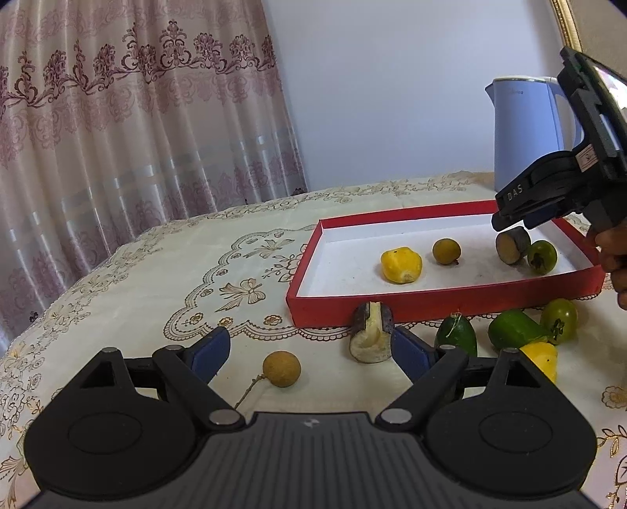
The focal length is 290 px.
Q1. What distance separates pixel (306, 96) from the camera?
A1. I'd estimate 122.3 cm.

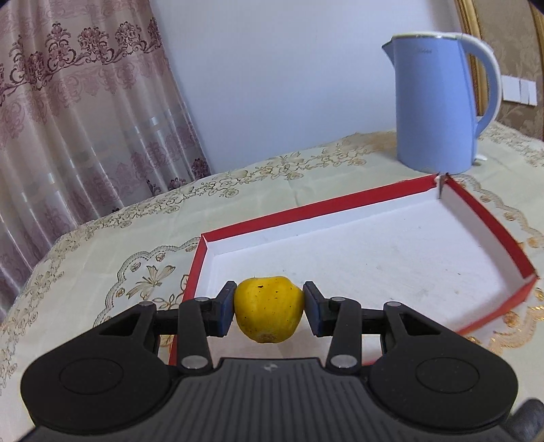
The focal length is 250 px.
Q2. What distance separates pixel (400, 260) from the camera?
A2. I'd estimate 23.0 cm.

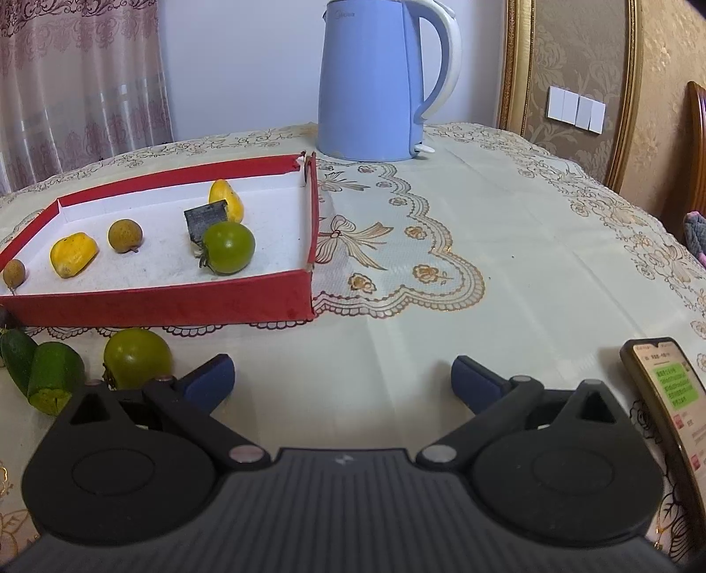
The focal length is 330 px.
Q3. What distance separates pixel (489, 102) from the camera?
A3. I'd estimate 78.5 cm.

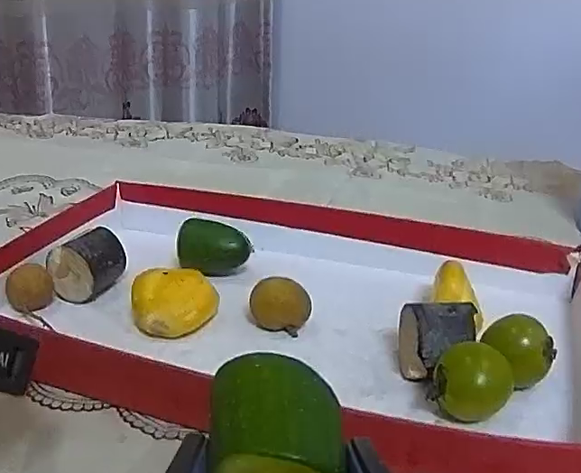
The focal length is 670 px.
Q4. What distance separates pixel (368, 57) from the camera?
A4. I'd estimate 135.7 cm.

